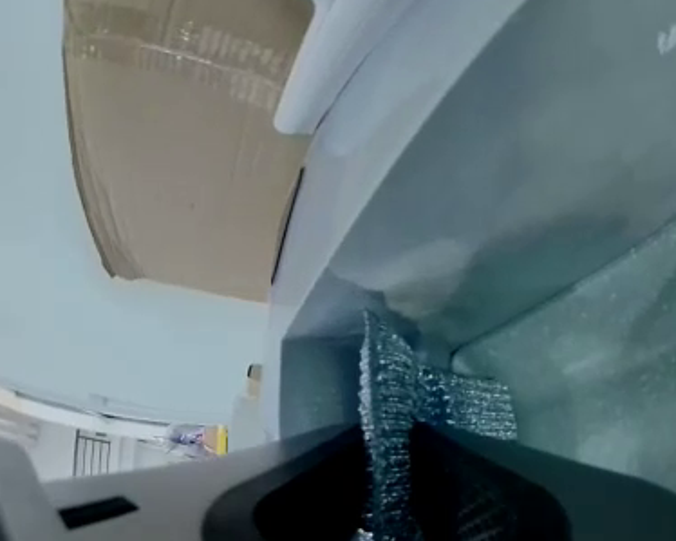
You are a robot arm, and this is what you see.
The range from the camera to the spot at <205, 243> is 29.0 cm.
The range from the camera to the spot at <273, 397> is 11.8 cm.
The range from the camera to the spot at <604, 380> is 8.1 cm.
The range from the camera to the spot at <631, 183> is 4.9 cm.
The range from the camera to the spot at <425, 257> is 7.9 cm.
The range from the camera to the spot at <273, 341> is 14.2 cm.
